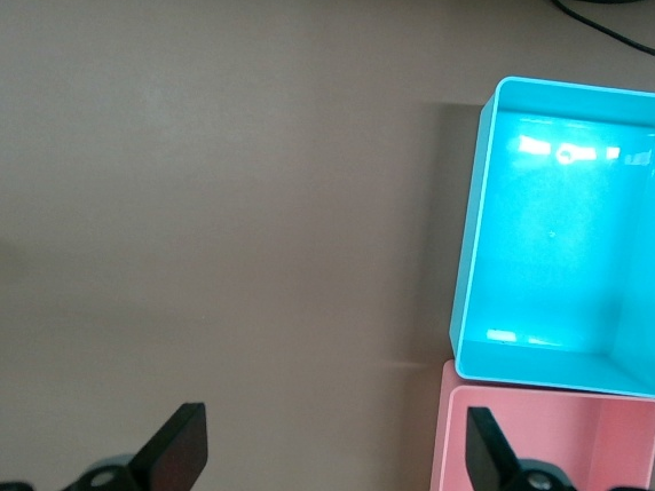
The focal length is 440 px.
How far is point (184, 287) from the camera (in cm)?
57.9
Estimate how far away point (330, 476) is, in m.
0.617
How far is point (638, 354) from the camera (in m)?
0.539
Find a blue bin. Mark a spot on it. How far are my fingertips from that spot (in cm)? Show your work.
Where the fingertips would meet: pixel (340, 416), depth ≈ 16.4 cm
Blue bin: pixel (593, 179), depth ≈ 56.0 cm
Forward = object depth - fingertip depth = 56.0 - 16.4 = 39.6 cm
Right of the fingertips ≈ 29.6 cm
Down from the fingertips ≈ -15.6 cm
Straight-line distance = √(forward² + right² + down²) = √(39.6² + 29.6² + (-15.6)²) = 51.8 cm
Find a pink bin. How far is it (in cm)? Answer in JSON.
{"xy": [599, 436], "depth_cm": 60.4}
